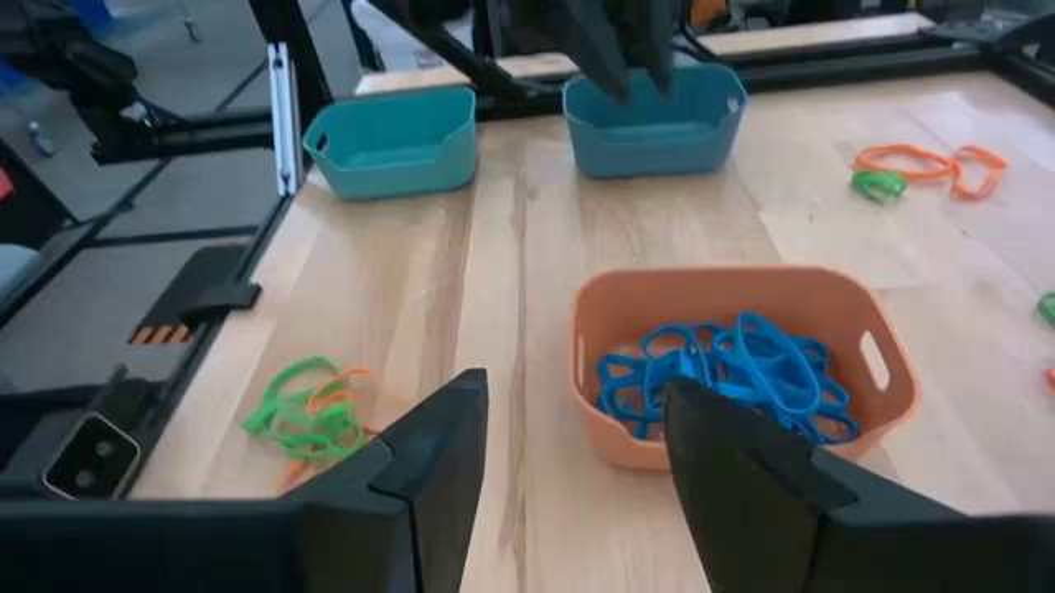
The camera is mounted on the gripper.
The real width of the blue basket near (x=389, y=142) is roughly 14.4 centimetres.
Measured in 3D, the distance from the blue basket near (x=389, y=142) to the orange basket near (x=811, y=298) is 42.9 centimetres.
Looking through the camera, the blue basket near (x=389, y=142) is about 55.4 centimetres away.
